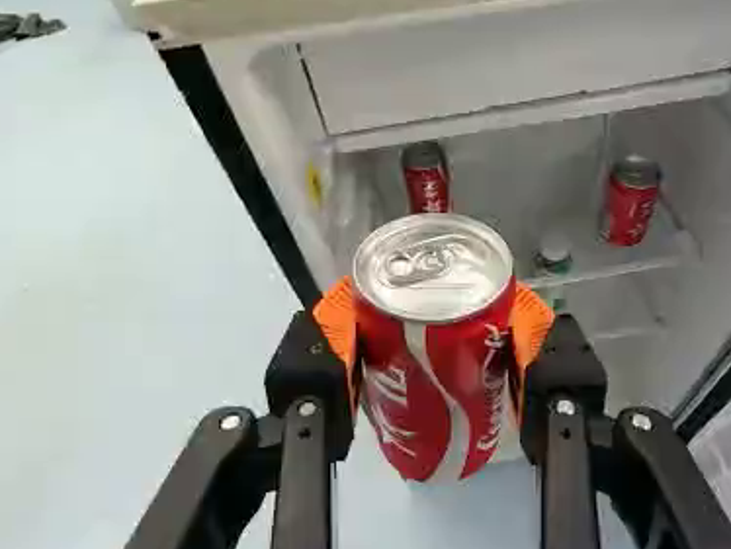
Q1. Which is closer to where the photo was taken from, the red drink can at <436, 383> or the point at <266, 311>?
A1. The red drink can at <436, 383>.

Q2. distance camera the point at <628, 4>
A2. 26.4 cm.

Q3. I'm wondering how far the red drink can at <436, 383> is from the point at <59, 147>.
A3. 192.8 cm.

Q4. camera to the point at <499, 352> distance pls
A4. 18.0 cm.

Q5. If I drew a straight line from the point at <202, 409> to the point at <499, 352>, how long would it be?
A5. 94.3 cm.

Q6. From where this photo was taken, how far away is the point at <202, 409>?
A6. 101.8 cm.

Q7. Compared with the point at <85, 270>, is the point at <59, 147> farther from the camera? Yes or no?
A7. Yes.

